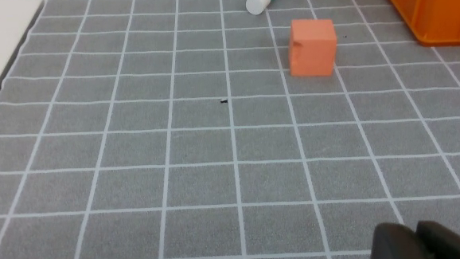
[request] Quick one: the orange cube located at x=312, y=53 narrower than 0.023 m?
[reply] no
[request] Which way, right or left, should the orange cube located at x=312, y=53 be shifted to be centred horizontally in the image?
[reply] left
